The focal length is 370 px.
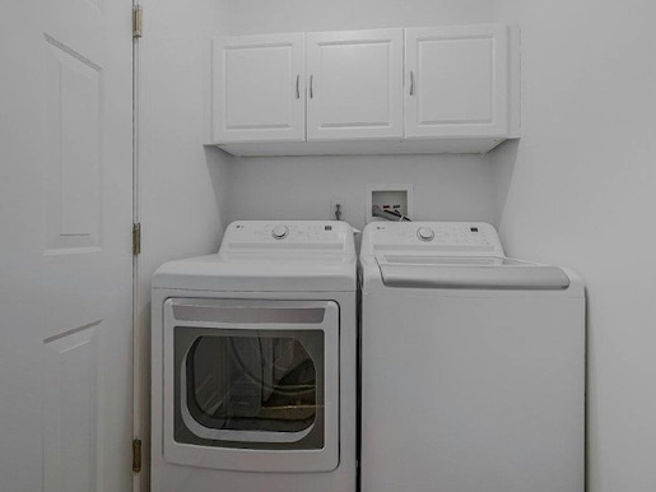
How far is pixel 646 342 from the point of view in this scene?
3.01 feet

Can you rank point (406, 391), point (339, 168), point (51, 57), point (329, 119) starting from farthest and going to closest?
point (339, 168), point (329, 119), point (406, 391), point (51, 57)

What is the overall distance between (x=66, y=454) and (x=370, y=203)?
1662mm

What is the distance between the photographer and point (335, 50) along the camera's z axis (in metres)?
1.80

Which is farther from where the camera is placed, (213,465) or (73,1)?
(213,465)

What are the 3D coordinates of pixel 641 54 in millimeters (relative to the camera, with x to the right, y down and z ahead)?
(789, -482, 932)

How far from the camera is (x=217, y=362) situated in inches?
53.3

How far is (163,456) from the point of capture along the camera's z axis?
1316 millimetres

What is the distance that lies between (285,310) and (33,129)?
83cm

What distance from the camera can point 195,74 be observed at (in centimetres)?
177

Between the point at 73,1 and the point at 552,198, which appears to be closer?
the point at 73,1

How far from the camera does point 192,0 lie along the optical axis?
173 cm

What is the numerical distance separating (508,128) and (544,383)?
1116 millimetres

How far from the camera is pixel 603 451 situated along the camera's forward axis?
43.3 inches

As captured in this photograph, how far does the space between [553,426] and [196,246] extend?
1.60 metres

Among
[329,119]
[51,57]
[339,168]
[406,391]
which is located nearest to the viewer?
[51,57]

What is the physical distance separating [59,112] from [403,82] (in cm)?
137

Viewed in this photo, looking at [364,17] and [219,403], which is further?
[364,17]

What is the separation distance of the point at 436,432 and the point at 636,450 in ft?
1.69

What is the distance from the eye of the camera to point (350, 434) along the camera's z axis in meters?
1.27

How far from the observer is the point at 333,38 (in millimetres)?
1801

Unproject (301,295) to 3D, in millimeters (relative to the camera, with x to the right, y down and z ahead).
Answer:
(-90, 167, 1276)

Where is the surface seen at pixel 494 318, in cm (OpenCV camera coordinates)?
(53, 23, 118)
